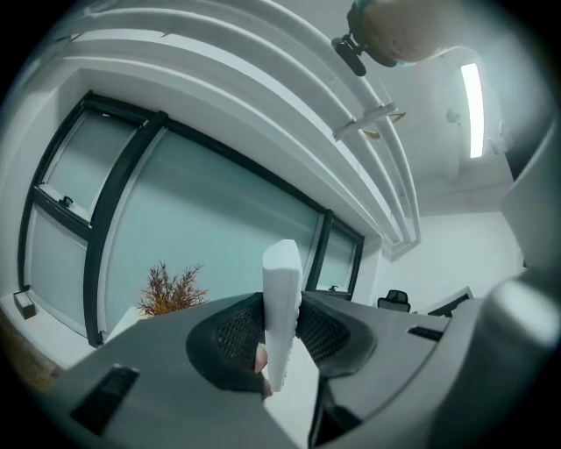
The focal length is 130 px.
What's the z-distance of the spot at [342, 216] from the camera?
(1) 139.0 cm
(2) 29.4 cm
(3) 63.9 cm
(1)
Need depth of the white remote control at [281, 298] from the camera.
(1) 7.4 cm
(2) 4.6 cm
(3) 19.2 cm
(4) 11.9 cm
(1)
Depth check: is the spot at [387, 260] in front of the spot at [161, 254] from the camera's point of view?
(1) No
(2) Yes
(1)
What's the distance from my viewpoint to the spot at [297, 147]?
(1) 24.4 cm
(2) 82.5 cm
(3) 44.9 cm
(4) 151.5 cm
(2)
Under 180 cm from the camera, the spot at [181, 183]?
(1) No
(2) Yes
(2)
